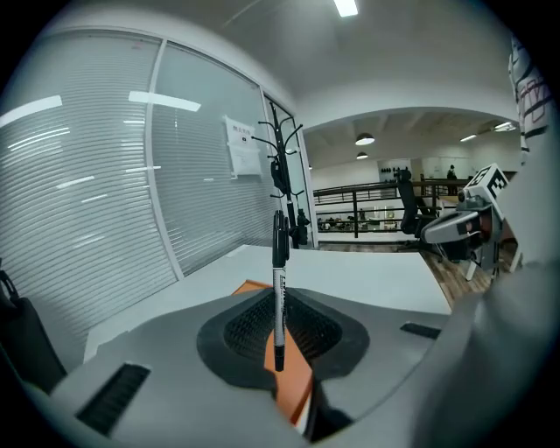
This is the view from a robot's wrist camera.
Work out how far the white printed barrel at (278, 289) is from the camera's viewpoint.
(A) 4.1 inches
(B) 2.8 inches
A
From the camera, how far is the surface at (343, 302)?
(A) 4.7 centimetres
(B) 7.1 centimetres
B
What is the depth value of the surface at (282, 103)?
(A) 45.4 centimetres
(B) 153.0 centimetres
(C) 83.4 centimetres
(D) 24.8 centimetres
B
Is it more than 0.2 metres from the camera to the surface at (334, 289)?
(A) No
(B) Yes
B
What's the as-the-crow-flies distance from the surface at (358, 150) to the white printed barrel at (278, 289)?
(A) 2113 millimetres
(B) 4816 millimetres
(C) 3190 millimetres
B
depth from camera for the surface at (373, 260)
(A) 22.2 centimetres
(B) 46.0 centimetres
B
